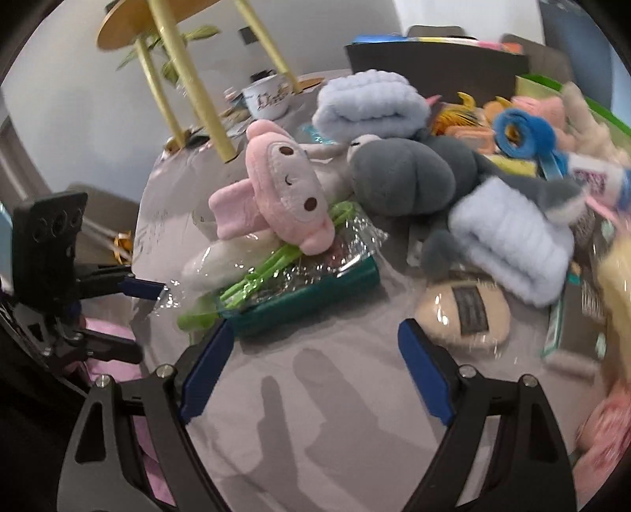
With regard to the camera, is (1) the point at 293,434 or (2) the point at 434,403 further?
(1) the point at 293,434

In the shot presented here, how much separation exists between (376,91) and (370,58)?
0.32 meters

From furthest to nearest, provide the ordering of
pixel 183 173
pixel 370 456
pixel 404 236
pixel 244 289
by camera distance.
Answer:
pixel 183 173, pixel 404 236, pixel 244 289, pixel 370 456

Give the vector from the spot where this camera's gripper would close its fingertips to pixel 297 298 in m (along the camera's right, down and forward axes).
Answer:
(-0.012, -0.011, 0.011)

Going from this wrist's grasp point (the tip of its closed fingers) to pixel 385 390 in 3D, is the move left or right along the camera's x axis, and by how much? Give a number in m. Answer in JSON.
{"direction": "right", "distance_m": 0.035}

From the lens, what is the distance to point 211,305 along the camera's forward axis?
13.7cm

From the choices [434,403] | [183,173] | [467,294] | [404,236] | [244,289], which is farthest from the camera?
[183,173]

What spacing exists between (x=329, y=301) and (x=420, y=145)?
112 mm

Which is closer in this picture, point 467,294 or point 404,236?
point 467,294

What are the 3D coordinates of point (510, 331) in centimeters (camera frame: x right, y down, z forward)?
(11.0, 4.3, 9.9)

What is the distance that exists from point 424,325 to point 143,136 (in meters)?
1.02

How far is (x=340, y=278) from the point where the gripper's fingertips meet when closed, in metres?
0.03

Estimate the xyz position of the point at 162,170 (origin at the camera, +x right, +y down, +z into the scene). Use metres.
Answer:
(-0.421, -0.230, 0.531)

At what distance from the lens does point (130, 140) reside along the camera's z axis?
63.2 cm

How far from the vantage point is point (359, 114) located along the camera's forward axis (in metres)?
0.14

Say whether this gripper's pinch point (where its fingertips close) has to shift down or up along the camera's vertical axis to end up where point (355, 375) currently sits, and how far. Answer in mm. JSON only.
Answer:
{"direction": "down", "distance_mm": 29}

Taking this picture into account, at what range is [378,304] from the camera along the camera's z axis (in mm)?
141

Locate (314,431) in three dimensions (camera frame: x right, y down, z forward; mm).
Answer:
(-1, 93, 102)

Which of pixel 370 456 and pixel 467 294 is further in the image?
pixel 467 294

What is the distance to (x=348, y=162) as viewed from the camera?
0.15 metres

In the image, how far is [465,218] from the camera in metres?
0.12

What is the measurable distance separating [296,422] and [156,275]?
0.735ft

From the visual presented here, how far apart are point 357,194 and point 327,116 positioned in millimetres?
61

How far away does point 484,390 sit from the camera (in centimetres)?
5.5

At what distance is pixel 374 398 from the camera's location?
0.11 metres

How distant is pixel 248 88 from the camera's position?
37.6 cm

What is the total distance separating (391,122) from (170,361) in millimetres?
244
